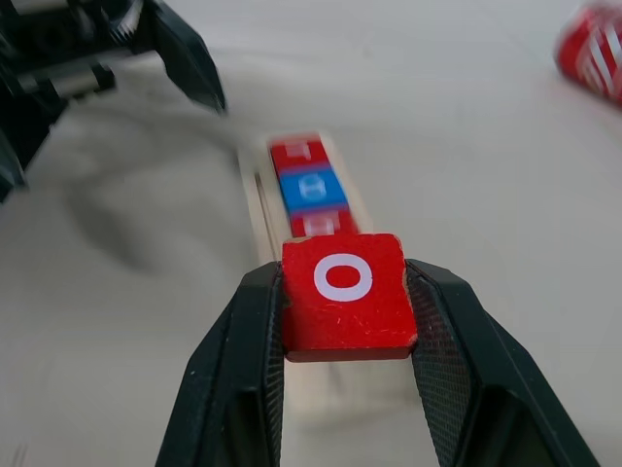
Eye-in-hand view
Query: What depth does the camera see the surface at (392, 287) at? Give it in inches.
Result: ~3.6 in
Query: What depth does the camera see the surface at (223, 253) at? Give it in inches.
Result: ~7.2 in
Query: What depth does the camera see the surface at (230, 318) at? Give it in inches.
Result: ~2.9 in
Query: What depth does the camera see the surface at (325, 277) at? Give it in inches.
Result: ~3.7 in
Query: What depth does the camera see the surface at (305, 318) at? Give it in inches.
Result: ~3.5 in
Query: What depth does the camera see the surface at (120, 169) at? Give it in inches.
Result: ~8.8 in
